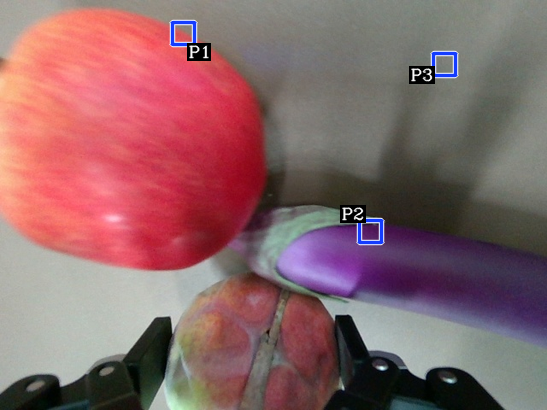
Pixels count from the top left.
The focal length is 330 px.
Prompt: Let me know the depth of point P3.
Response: ~11.2 centimetres.

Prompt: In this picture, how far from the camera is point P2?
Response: ~12.2 centimetres.

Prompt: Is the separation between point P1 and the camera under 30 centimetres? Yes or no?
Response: Yes.

